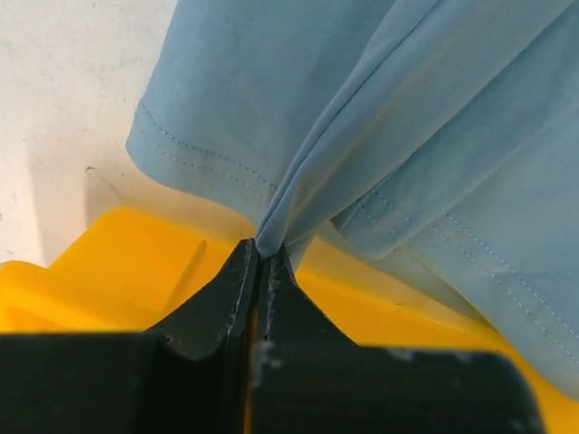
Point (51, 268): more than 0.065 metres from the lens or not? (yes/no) yes
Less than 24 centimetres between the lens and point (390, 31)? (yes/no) yes
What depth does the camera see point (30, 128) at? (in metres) Looks like 0.181 metres.
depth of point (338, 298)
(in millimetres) About 187 millimetres from the camera.
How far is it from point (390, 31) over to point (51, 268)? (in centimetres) Best guess: 13.8 centimetres.
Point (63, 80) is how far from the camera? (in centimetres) That's 16.2 centimetres.
